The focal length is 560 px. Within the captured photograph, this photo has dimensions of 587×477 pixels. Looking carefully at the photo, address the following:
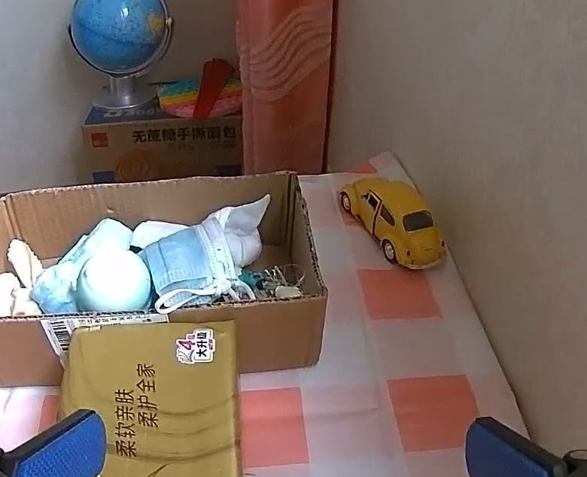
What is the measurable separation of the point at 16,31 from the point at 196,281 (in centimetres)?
112.6

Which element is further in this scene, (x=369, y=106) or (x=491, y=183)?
(x=369, y=106)

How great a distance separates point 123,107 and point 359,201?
80.2cm

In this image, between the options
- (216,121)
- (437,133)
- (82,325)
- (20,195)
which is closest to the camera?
(82,325)

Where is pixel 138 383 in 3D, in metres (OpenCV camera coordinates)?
(-0.078, 0.072, 0.269)

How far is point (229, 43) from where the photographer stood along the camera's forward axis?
1236 mm

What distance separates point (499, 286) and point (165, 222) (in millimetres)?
250

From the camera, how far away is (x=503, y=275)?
1.201 ft

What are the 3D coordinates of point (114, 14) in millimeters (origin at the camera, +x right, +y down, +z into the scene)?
(-339, -433, 976)

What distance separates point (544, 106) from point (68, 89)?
1.19 m

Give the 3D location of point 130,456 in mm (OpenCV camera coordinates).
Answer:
(-75, 99, 235)

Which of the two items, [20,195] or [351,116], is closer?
[20,195]

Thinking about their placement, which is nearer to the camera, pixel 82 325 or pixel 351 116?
pixel 82 325

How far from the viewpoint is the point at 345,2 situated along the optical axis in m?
0.79

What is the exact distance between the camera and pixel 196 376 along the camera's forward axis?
0.28 meters

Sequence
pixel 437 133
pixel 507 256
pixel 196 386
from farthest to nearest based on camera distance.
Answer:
pixel 437 133 > pixel 507 256 > pixel 196 386

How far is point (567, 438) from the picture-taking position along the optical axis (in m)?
0.28

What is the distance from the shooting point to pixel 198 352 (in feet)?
0.94

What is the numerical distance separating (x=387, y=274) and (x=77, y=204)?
0.25m

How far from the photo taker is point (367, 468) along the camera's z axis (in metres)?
0.30

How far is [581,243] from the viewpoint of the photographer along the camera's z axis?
27.5cm

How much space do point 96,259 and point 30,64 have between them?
1.09 metres

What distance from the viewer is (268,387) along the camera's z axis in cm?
34.5
